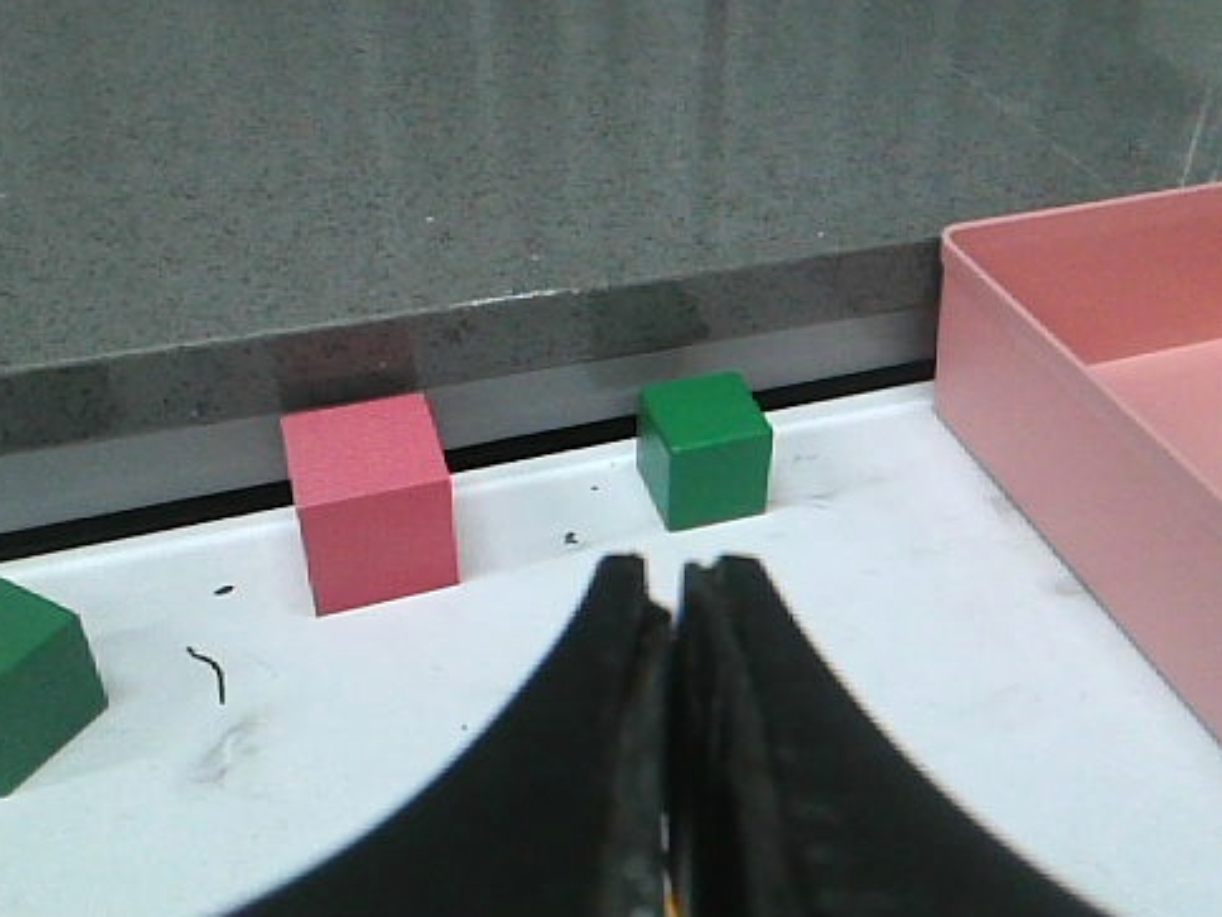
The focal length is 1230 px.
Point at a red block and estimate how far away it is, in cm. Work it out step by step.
Pixel: (369, 471)
Edge pixels: (355, 405), (393, 598)
Size in the image = sqrt((393 - 355)^2 + (598 - 405)^2) = 197 px
True size: about 8.3 cm
Depth = focal length * true size / size in the image = 1230 * 8.3 / 197 = 51.8 cm
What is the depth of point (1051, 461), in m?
0.534
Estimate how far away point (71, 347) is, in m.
0.498
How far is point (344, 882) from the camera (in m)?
0.063
